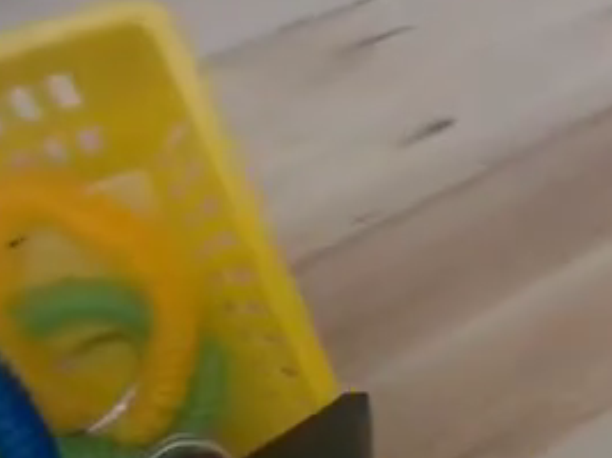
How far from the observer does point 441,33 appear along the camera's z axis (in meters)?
0.20

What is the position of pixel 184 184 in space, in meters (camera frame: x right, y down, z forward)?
(-0.022, -0.008, 0.149)

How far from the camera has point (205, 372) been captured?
17.3 centimetres

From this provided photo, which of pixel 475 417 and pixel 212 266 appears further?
pixel 475 417

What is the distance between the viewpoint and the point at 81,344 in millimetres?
174

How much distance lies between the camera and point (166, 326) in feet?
0.55

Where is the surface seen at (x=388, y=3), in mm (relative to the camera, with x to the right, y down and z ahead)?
(22, -59, 199)

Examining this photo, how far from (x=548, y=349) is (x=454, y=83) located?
0.08 meters

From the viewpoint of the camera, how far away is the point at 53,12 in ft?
0.62

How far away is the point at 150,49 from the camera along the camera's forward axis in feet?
0.43

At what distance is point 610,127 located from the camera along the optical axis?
0.21 metres

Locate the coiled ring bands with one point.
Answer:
(1, 369)

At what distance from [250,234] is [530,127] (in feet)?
0.35

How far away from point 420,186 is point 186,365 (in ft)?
0.25

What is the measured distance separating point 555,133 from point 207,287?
0.11 meters

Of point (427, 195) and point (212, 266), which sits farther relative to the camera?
point (427, 195)

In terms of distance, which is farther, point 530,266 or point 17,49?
point 530,266

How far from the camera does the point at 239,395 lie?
0.17 meters
